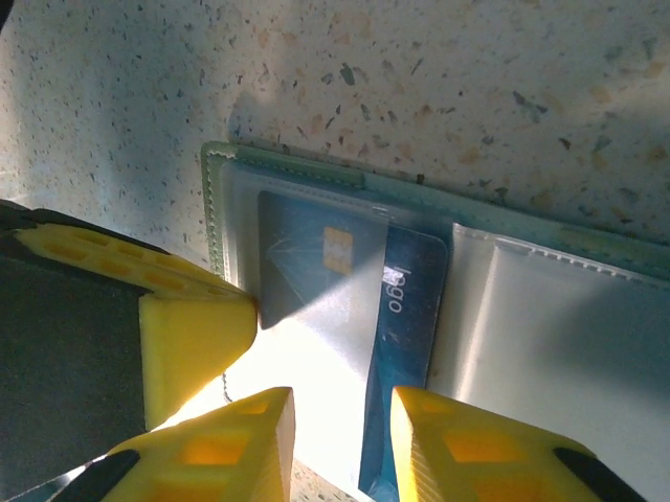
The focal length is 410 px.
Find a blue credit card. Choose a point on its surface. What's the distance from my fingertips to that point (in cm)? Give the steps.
Where the fingertips would meet: at (342, 407), depth ~ 9.3 cm
Blue credit card: at (417, 256), depth ~ 9.1 cm
Ahead = object depth - fingertip depth = 9.1 - 9.3 = -0.2 cm
Right of the fingertips ~ 1.7 cm
Down from the fingertips ~ -3.4 cm
Distance = sqrt(ahead**2 + right**2 + down**2) = sqrt((-0.2)**2 + 1.7**2 + (-3.4)**2) = 3.8 cm
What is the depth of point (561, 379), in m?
0.080
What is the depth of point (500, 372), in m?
0.088
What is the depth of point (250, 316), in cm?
12.2
